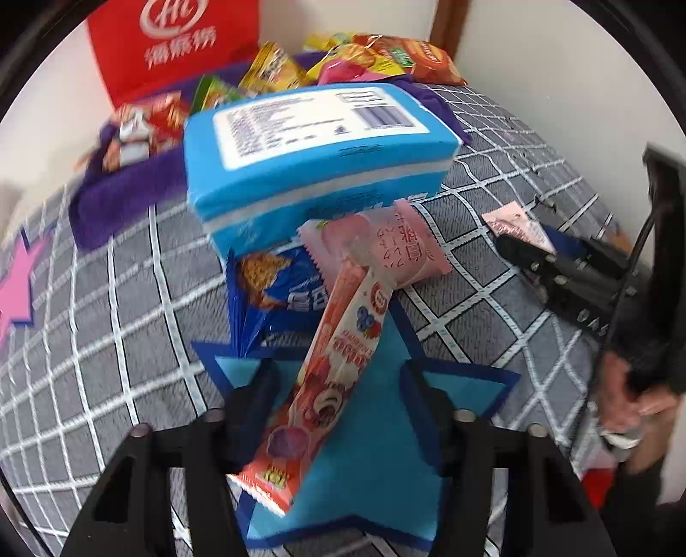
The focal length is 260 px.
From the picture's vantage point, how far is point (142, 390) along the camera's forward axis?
10.5cm

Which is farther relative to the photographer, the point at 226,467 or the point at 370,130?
the point at 370,130

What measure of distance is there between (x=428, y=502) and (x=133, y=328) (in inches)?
7.26

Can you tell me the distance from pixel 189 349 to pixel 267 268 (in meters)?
0.059

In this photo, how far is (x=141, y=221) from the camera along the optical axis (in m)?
0.150

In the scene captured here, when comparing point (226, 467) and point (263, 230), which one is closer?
point (226, 467)

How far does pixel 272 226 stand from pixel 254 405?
9.0cm

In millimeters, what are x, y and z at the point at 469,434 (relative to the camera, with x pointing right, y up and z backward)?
(39, -40, -63)

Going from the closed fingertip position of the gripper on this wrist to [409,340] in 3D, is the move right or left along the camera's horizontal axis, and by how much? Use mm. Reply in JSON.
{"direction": "right", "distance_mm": 36}

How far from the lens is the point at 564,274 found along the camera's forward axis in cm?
11.0

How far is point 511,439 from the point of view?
6.1 centimetres

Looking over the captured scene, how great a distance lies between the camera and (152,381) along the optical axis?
0.355 ft

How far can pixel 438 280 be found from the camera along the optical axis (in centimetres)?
14.9

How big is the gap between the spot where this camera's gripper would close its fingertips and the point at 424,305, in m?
0.057

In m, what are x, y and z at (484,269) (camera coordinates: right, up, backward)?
(0.096, 0.019, -0.154)

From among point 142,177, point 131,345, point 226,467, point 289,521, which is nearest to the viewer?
point 226,467

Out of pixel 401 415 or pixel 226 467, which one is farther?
pixel 401 415

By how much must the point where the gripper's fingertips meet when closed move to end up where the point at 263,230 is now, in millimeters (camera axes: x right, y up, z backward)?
(-39, 70, -1)

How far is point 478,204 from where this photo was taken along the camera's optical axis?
0.588 feet

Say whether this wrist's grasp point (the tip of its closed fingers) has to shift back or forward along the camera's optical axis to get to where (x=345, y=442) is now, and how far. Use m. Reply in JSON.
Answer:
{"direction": "back", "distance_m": 0.026}

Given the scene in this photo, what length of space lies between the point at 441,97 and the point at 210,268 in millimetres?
382

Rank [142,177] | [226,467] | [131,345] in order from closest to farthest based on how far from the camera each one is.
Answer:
[226,467] → [131,345] → [142,177]

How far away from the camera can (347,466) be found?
0.099 m

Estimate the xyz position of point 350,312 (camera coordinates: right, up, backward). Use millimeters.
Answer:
(5, -6, -105)

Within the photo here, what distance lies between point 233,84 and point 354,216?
289 millimetres

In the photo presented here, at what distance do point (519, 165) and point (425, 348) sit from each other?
25.9 cm

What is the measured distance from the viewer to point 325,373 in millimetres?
98
